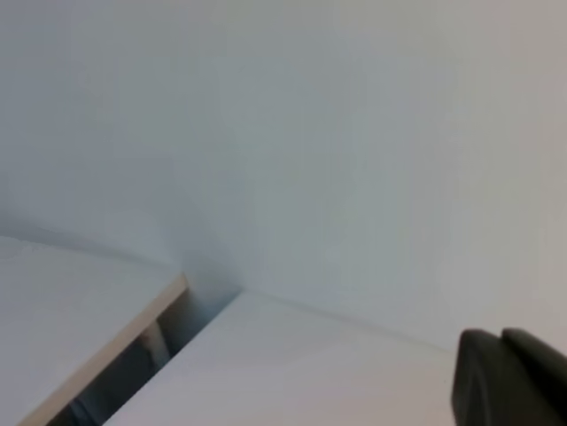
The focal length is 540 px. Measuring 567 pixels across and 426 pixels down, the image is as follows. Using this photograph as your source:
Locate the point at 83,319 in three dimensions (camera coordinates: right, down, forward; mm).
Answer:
(-231, 110, 660)

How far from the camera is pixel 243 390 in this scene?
0.554 m

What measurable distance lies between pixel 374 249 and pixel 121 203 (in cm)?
34.9

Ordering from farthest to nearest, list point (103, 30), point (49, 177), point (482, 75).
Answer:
point (49, 177) → point (103, 30) → point (482, 75)

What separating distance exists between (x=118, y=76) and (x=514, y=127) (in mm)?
396

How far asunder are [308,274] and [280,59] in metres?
0.248

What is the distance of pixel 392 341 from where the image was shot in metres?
0.592

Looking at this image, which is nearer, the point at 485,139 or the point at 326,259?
the point at 485,139

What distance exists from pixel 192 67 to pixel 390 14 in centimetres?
20.3

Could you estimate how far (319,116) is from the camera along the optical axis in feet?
1.583

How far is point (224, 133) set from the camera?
1.805 ft

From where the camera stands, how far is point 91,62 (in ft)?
1.927

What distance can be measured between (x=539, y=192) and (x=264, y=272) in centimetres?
32.2

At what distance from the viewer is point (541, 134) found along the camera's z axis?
1.310 ft

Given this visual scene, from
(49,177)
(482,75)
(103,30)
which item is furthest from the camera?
(49,177)

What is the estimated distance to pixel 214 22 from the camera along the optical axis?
0.479 metres

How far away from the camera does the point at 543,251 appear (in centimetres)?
45.4

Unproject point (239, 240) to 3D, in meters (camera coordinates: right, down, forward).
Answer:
(-0.041, 0.014, 0.637)

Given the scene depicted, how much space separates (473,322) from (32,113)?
1.906 feet

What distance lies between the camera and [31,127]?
0.712 metres

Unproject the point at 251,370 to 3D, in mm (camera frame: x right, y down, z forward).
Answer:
(-24, 151, 577)

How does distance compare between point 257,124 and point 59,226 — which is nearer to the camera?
point 257,124
